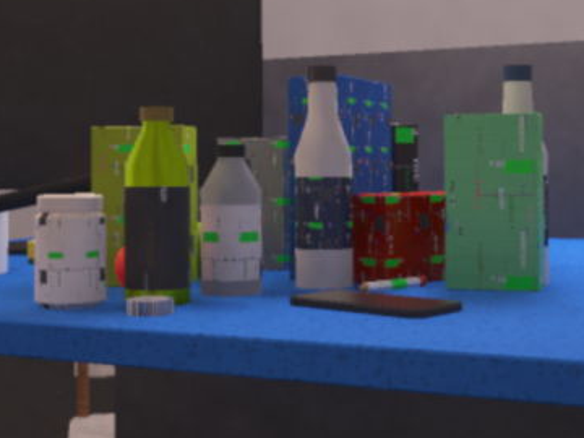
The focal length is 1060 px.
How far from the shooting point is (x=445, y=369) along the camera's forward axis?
72.7 centimetres

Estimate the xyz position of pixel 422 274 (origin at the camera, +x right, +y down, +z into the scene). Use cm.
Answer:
(14.0, 6.0, 114.6)

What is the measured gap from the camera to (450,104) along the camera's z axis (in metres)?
1.88

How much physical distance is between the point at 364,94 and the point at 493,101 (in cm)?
67.7

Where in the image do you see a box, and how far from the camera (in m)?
(493, 201), 1.065 m

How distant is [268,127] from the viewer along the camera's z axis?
6.689 ft

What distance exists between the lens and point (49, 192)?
1239 mm

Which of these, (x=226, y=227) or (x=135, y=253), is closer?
(x=135, y=253)

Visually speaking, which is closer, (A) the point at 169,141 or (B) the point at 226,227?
(A) the point at 169,141

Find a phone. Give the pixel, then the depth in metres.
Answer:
(377,304), 0.912 metres

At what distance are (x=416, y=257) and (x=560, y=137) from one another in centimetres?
74.9

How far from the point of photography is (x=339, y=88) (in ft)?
3.79

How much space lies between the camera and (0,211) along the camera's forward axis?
1.27m

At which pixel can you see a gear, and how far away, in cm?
(148, 305), 91.1 cm

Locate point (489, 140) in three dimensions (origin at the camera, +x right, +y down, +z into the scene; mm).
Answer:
(198, -79, 1063)

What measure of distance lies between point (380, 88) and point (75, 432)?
150.8cm

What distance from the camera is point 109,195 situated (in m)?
1.14

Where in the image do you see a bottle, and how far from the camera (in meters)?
(231, 227), 1.041 meters

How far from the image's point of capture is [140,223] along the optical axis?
3.173ft

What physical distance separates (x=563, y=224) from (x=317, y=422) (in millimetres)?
598
